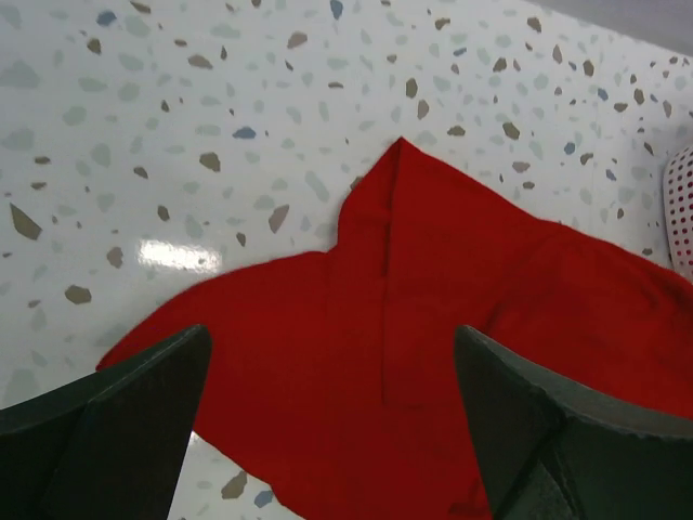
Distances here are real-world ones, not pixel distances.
need distance pixel (x=535, y=475) to pixel (x=15, y=223)
No need to be exact.
Answer:
Roughly 15 inches in a straight line.
Please tell me the depth of pixel (x=379, y=207) as seen from the camera. No need to be exact.
Answer:
I'd say 15 inches.
the depth at pixel (x=15, y=223)? No need to be exact.
Answer:
Maybe 13 inches.
